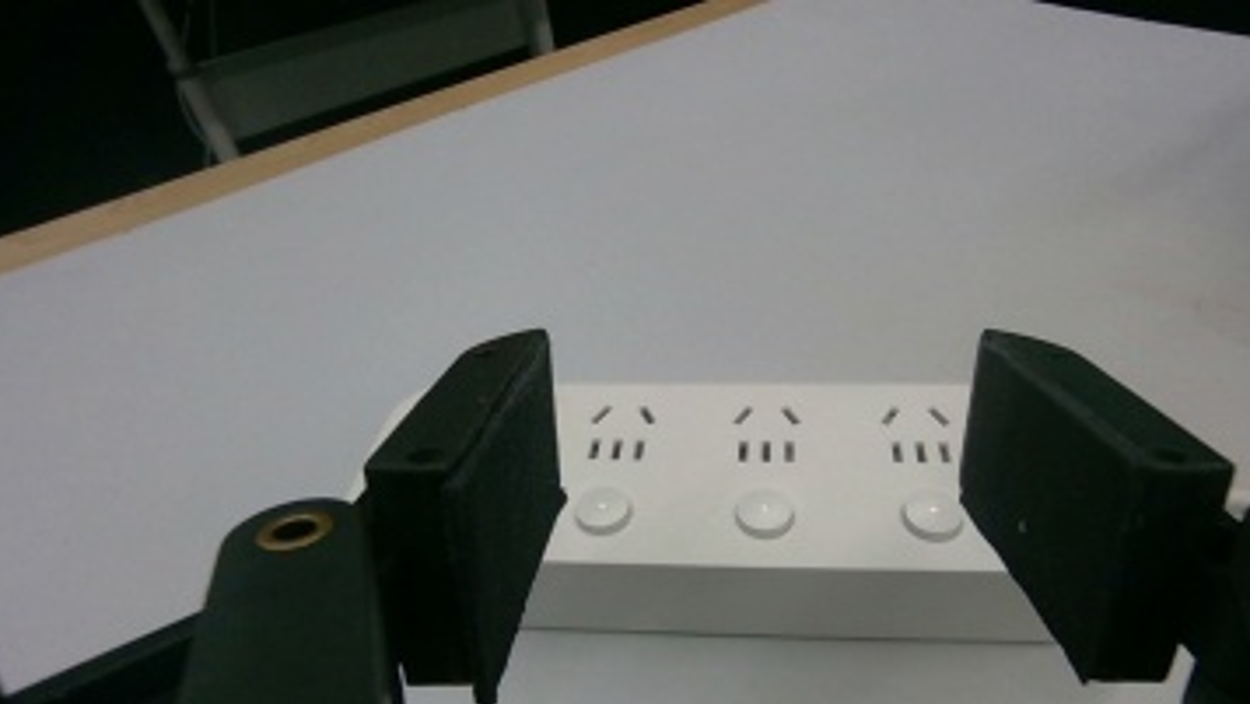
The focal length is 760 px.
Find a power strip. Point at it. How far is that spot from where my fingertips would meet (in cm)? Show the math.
Where the fingertips would meet: pixel (778, 434), depth ~ 11.2 cm
Power strip: pixel (765, 516), depth ~ 19.5 cm
Ahead = object depth - fingertip depth = 19.5 - 11.2 = 8.3 cm
Right of the fingertips ~ 0.4 cm
Down from the fingertips ~ 2.2 cm
Straight-line distance = sqrt(ahead**2 + right**2 + down**2) = sqrt(8.3**2 + 0.4**2 + 2.2**2) = 8.6 cm
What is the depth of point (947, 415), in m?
0.219
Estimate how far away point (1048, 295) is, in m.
0.309
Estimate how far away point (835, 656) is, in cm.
20.0
